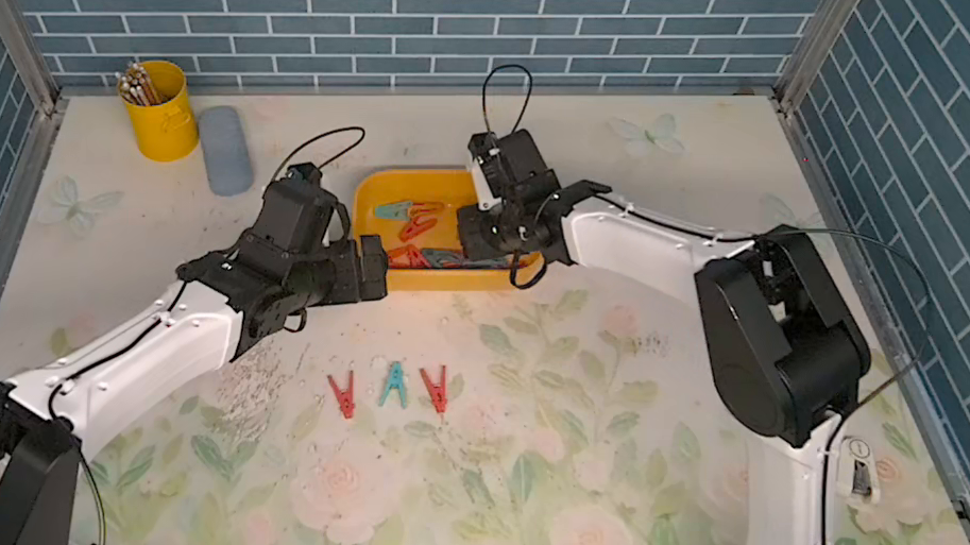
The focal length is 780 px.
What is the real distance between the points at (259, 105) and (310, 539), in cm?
63.2
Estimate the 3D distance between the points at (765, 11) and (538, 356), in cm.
63.1
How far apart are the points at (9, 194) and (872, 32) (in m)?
1.255
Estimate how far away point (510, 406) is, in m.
0.912
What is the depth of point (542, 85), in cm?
127.2
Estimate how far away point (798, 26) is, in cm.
118.4
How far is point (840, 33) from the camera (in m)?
1.148
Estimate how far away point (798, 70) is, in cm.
122.6
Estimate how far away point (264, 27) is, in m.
1.177
